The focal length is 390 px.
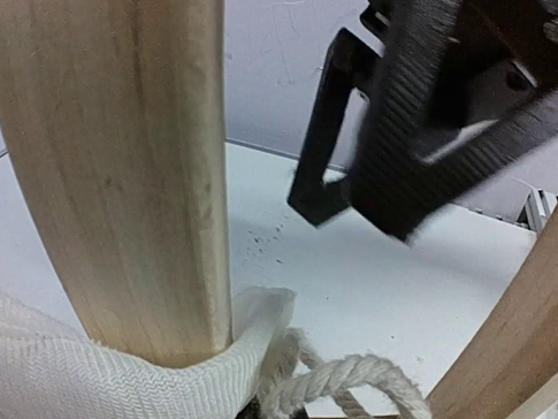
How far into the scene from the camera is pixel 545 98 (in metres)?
0.071

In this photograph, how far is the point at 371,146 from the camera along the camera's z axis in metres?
0.074

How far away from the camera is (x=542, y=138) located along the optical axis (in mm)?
74

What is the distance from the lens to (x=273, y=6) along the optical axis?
0.434 m

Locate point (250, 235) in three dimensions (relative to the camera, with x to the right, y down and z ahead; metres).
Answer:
(-0.027, 0.025, 0.375)

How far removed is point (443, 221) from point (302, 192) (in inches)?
12.60

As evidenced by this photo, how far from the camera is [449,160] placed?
75 mm

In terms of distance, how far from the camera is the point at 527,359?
0.070 m

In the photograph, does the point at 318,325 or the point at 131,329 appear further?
the point at 318,325

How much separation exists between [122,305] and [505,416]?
0.092m

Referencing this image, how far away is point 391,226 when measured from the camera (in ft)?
0.252

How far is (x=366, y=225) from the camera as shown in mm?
399

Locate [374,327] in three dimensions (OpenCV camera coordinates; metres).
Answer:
(0.076, 0.094, 0.298)

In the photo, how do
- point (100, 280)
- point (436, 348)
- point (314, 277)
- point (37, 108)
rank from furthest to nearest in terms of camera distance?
point (314, 277), point (436, 348), point (100, 280), point (37, 108)

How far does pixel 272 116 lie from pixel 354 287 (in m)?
0.270

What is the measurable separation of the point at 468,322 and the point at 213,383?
292 millimetres

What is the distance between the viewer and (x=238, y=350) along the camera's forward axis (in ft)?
0.289

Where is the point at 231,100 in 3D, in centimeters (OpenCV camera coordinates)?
(-6.4, -14.8, 52.1)

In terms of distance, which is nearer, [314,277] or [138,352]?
[138,352]

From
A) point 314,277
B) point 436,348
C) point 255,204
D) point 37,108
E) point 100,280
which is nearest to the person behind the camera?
point 37,108

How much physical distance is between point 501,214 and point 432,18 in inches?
17.95

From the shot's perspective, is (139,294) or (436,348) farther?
(436,348)

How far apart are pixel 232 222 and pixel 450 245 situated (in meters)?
0.225
